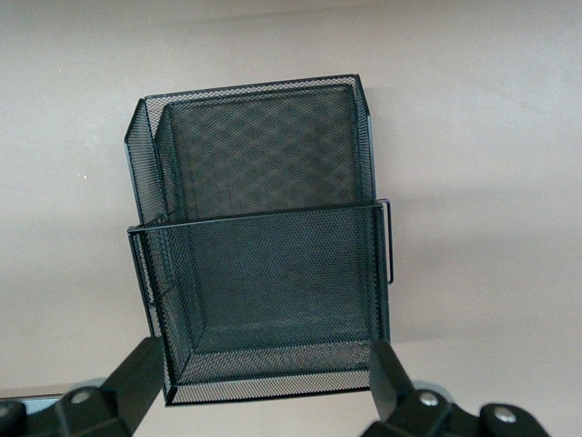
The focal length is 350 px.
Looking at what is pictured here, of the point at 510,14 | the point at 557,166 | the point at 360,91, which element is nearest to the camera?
the point at 360,91

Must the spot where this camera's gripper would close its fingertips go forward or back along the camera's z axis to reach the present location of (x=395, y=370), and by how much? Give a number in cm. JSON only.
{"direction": "back", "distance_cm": 4.3}

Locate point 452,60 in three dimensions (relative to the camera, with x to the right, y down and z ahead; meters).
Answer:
(0.203, -0.203, 0.445)

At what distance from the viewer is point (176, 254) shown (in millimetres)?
444

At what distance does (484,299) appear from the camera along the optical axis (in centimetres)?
51.1

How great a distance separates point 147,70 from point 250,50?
5.36 inches

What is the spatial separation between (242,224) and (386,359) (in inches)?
14.88

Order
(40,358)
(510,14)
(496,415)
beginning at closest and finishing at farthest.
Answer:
(496,415) < (510,14) < (40,358)

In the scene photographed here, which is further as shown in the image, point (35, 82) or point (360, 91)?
point (35, 82)

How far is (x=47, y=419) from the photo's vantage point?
0.102 meters

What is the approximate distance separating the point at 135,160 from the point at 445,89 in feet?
1.267

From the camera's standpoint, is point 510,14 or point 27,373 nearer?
point 510,14

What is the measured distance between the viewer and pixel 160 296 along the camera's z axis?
0.387 m

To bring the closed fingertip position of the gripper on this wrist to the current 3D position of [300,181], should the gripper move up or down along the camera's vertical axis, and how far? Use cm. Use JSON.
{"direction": "up", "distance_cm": 11.2}

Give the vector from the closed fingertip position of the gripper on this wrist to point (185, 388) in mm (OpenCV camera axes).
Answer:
(-111, 130, 231)

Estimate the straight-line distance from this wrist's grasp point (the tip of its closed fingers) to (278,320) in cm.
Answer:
35.8

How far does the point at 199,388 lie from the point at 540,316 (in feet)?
1.604

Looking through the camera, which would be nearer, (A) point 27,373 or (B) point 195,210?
(B) point 195,210

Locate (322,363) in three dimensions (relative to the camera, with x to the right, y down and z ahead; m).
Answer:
(0.034, 0.170, 0.414)

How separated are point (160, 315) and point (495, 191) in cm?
45.5

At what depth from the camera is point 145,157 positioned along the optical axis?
1.254 feet

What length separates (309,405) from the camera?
1.803 ft

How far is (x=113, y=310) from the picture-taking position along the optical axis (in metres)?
0.522

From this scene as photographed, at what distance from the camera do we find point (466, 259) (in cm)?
49.9

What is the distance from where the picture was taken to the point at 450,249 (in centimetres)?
49.6

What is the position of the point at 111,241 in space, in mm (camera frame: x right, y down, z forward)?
(-260, 31, 500)

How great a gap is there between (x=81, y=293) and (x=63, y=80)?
298 mm
